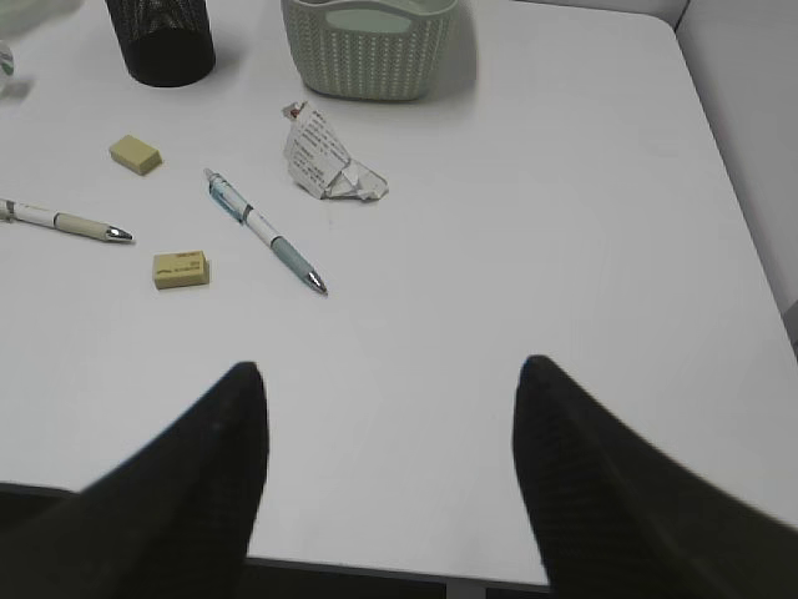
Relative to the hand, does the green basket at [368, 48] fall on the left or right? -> left
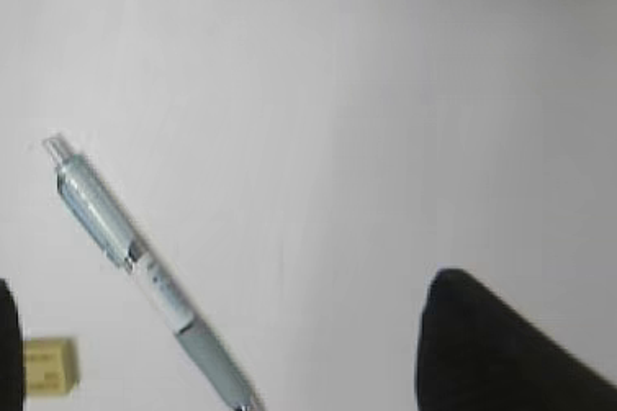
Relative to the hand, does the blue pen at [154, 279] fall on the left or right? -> left
